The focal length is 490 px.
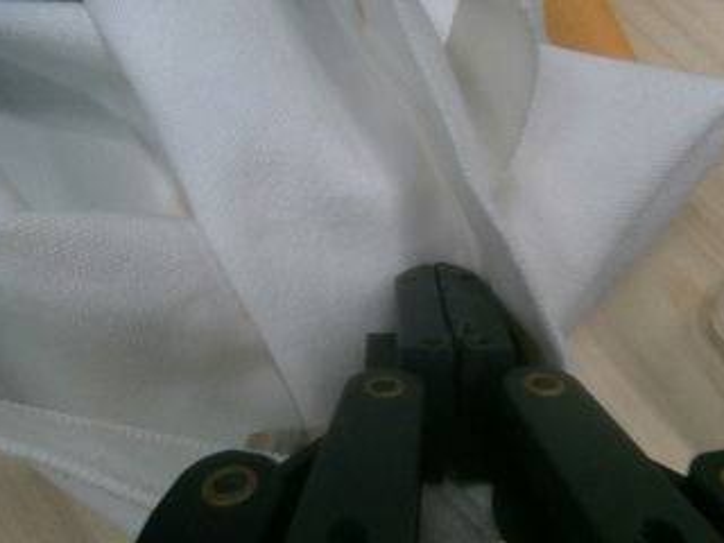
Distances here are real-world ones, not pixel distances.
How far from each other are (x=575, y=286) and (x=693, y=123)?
0.047 m

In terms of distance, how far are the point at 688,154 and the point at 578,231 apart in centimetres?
3.6

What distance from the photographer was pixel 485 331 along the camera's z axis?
0.252 feet

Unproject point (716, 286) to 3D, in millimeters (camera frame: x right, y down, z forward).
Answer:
(91, 4, 121)

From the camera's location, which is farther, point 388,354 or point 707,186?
point 707,186

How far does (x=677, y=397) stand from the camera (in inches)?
4.53

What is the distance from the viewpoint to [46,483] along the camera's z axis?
11.8cm

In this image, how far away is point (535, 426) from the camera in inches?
2.43

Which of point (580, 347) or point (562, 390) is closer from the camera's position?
point (562, 390)

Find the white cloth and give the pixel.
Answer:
[304,170]

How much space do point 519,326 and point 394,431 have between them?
34 millimetres

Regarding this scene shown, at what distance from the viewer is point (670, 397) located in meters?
0.115

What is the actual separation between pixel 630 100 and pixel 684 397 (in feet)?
0.235

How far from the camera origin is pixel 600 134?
0.098m

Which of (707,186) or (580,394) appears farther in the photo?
(707,186)

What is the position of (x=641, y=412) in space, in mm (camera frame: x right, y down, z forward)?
(68, 34, 115)

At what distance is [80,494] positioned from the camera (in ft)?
0.304

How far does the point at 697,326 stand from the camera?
119mm
